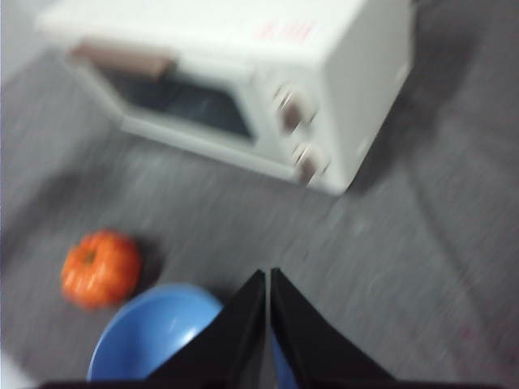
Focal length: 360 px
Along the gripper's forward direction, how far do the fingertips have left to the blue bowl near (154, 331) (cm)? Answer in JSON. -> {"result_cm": 19.0}
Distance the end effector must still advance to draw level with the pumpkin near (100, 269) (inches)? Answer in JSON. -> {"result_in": 8.9}
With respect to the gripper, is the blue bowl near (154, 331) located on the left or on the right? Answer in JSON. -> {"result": "left"}
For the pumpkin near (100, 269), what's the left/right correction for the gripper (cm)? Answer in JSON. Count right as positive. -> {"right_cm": -17.4}
